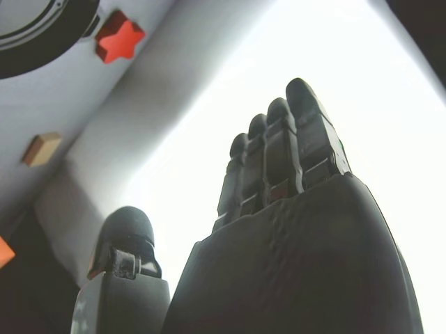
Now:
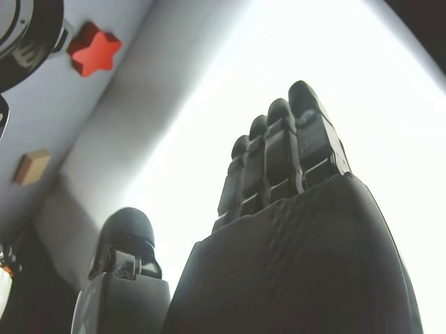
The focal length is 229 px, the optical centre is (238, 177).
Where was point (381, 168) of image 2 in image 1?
[382, 172]
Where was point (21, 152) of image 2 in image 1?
[35, 132]
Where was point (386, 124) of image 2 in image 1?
[389, 130]
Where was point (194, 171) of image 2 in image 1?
[202, 164]
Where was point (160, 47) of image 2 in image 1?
[180, 41]
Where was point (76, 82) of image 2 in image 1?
[96, 68]
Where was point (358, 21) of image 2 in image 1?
[371, 32]
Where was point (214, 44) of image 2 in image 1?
[234, 42]
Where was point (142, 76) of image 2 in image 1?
[159, 68]
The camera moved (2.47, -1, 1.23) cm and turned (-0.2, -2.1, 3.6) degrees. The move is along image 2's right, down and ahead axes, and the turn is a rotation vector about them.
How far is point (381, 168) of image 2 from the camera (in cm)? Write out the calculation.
In image 1: (382, 172)
Lens distortion: small
Corrected for the turn = (382, 172) rotated by (0.2, 2.1, -3.6) degrees = (393, 162)
Parallax in x = 393 − 381 = 12 px
Pixels from centre = 393 − 238 = 155 px
Depth = (focal length × move right − pixels from centre × move ahead) ÷ parallax = (229 × 2.47 − 155 × 1.23) ÷ 12 = (565.63 − 190.65) ÷ 12 = 374.98 ÷ 12 = 31.2 cm
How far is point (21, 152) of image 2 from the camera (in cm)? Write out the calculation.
In image 1: (35, 132)
Lens distortion: small
Corrected for the turn = (35, 132) rotated by (0.2, 2.1, -3.6) degrees = (47, 145)
Parallax in x = 47 − 21 = 26 px
Pixels from centre = 47 − 238 = -191 px
Depth = (focal length × move right − pixels from centre × move ahead) ÷ parallax = (229 × 2.47 − (-191) × 1.23) ÷ 26 = (565.63 − (-234.93)) ÷ 26 = 800.56 ÷ 26 = 30.8 cm
